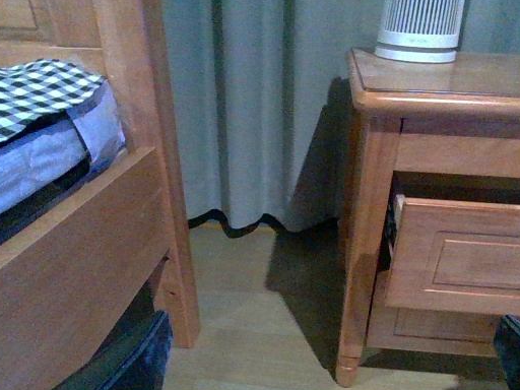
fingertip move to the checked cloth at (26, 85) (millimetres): left by 257 / up by 10 / forward by 318
